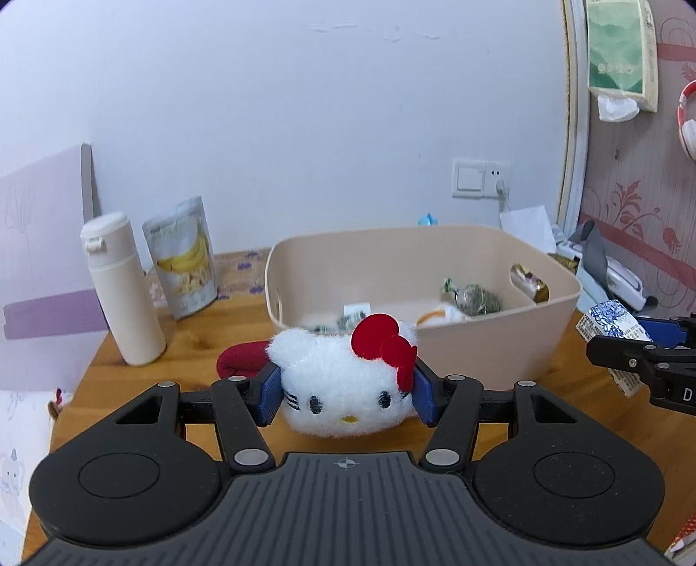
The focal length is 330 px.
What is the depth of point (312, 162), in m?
0.60
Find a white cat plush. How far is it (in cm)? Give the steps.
Location: (344, 385)
Edge pixels: (283, 389), (413, 366)
Size in the image = √((413 - 283)² + (389 - 366)²) = 132 px
Physical size ≈ 5.3 cm
Depth = focal length · physical size / size in the image = 330 · 5.3 / 132 = 13.2 cm
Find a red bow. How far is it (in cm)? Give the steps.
Location: (375, 338)
Edge pixels: (358, 323), (414, 368)
Size in the image = √((414 - 358)² + (368 - 323)²) = 72 px
Physical size ≈ 2.9 cm
Depth = focal length · physical size / size in the image = 330 · 2.9 / 72 = 13.3 cm
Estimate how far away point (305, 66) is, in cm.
51.0
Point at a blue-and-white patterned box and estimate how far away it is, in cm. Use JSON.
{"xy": [607, 319], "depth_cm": 15.7}
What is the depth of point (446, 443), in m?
0.07
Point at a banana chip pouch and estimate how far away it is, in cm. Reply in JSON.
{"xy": [177, 238], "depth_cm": 40.5}
